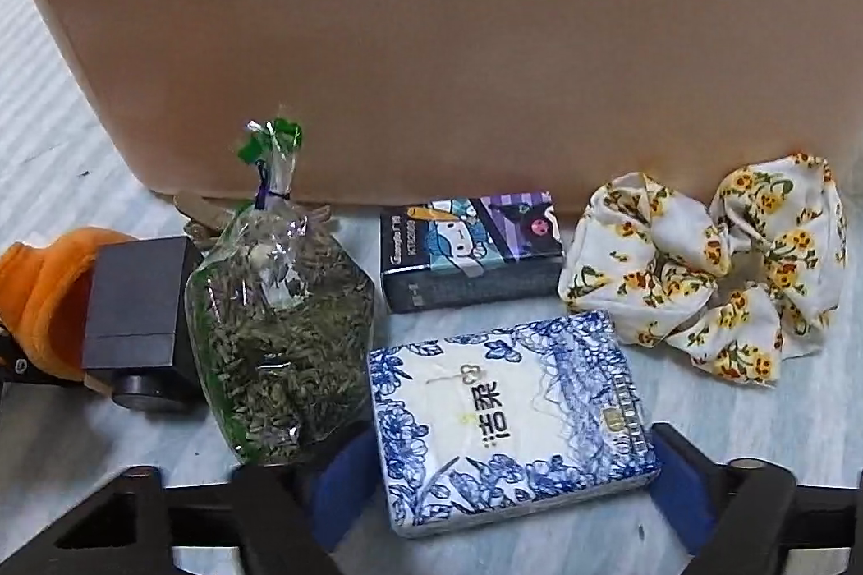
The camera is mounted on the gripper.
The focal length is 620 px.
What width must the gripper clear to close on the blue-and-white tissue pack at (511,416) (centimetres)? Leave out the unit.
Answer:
6.2
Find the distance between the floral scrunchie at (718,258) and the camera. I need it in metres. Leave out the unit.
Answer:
0.164
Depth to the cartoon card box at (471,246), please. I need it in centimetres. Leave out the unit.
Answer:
16.6
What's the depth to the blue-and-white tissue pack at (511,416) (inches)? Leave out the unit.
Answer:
5.5
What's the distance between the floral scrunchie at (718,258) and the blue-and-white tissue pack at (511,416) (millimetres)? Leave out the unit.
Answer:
72
